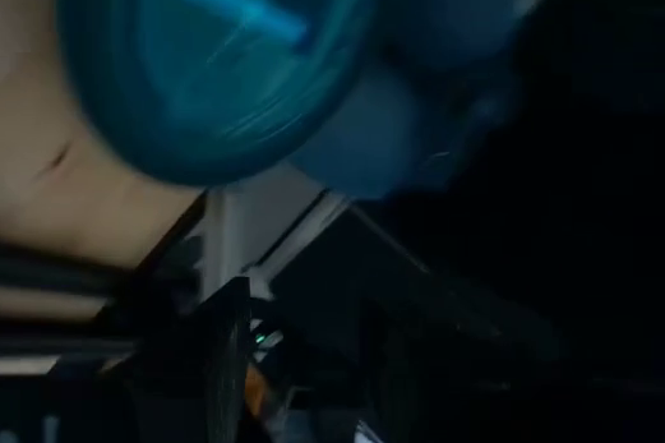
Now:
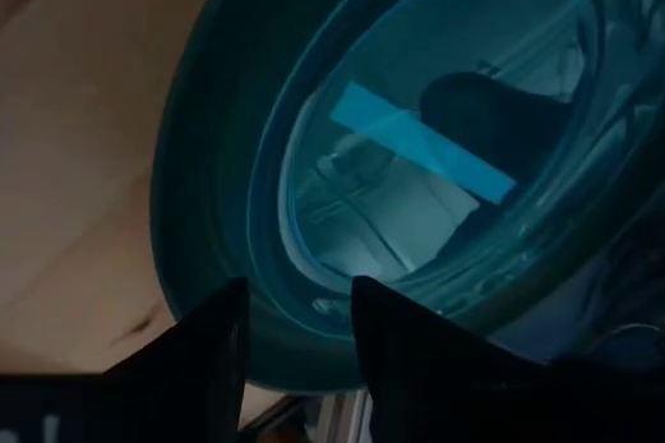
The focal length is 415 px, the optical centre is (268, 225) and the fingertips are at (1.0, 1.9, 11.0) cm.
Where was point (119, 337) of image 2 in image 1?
[42, 171]
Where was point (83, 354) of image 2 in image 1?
[10, 192]
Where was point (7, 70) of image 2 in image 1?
out of view
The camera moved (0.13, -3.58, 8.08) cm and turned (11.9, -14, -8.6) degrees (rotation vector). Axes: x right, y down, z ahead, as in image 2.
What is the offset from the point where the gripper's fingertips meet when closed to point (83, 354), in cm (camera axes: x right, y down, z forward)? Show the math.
Match in image 1: (10, 192)
Lens distortion: small
With the camera's turn undone = (10, 192) rotated by (-11.9, 14, 8.6) degrees = (135, 250)
Parallax in y = 250 − 354 = -104 px
Pixels from centre = 250 − 225 = 25 px
Depth = (focal length × move down − pixels from centre × move ahead) / parallax = (415 × (-3.58) − 25 × 8.08) / (-104) = (-1485.7 − 202) / (-104) = -1687.7 / (-104) = 16.2 cm
Right of the camera = (x − centre x) × depth / focal length = (83 − 268) × 16.2 / 415 = -7.2 cm
Down from the camera = (y − centre y) × depth / focal length = (354 − 225) × 16.2 / 415 = 5.0 cm
From the fingertips = (right, down, depth) − fingertips = (-7.2, 5.0, 16.2) − (1.0, 1.9, 11.0) = (-8.2, 3.1, 5.2) cm
Between the fingers? no
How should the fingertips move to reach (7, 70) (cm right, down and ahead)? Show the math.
Match in image 1: out of view, so can't triangulate
Estimated depth ≈ 9.7 cm
Right of the camera = (x − centre x) × depth / focal length = (7 − 268) × 9.7 / 415 = -6.1 cm
Down from the camera = (y − centre y) × depth / focal length = (70 − 225) × 9.7 / 415 = -3.6 cm
From the fingertips = (right, down, depth) − fingertips = (-6.1, -3.6, 9.7) − (1.0, 1.9, 11.0) = (-7.1, -5.5, -1.3) cm
Between the fingers? no
